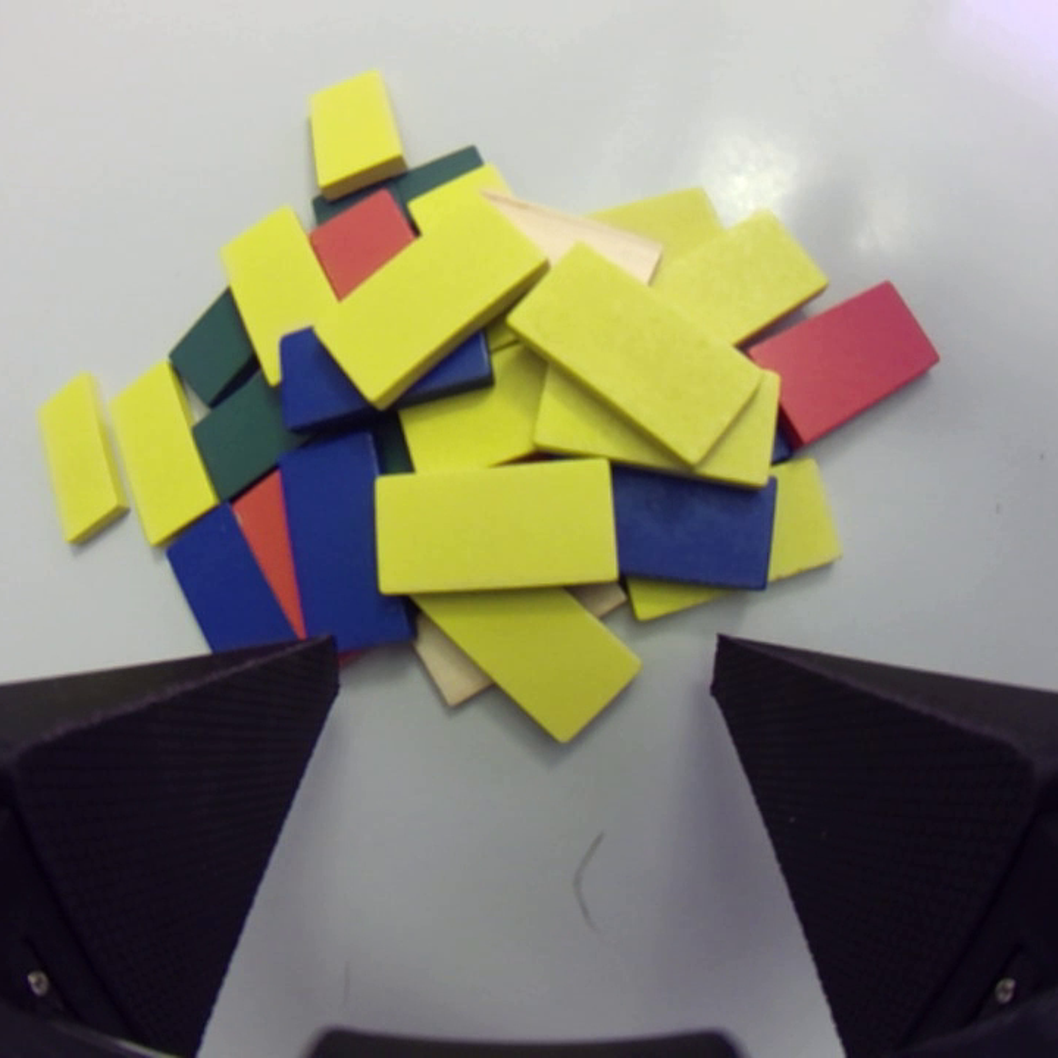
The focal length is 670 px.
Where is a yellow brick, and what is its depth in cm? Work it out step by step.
Position in the image: (507, 526)
Edge pixels: (377, 536), (613, 519)
Size in the image = sqrt((613 - 377)^2 + (536 - 519)^2) = 237 px
True size: about 4.2 cm
Distance from the camera = focal length * true size / size in the image = 670 * 4.2 / 237 = 11.9 cm
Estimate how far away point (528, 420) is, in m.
0.124
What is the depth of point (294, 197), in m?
0.155
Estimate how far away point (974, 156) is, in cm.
13.1
